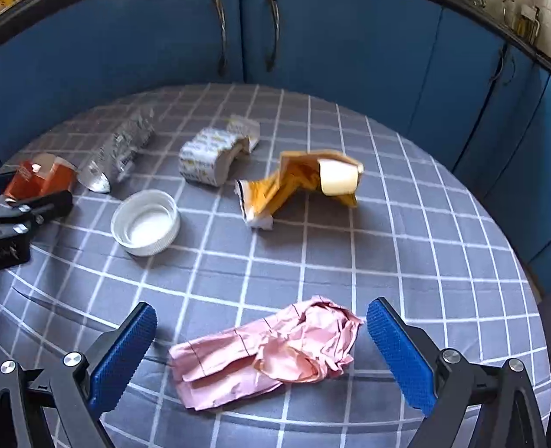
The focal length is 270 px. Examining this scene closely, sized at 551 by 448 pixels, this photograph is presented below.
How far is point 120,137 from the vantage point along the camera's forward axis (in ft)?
0.51

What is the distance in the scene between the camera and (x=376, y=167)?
0.605ft

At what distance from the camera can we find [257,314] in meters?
0.12

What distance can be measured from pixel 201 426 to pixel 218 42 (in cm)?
35.2

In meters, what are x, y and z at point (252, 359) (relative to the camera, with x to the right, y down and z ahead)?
(-0.009, 0.056, 0.100)

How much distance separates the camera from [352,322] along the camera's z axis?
0.09m

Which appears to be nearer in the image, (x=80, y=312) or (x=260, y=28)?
(x=80, y=312)

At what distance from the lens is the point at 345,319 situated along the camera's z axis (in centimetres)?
9.5

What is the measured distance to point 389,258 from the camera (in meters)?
0.14

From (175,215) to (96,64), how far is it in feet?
0.80

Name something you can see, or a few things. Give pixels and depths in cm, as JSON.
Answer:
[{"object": "pink wrapper", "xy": [266, 357], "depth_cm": 10.0}, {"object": "desk", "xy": [413, 235], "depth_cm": 14.9}]

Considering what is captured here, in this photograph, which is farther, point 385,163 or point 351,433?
point 385,163

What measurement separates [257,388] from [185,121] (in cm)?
21.2

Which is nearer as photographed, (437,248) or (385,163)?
(437,248)

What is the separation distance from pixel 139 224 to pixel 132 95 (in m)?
0.21

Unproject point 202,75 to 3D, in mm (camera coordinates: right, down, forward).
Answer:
(-89, -186, 287)

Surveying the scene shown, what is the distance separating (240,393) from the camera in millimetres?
91

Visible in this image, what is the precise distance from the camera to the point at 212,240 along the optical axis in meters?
0.14
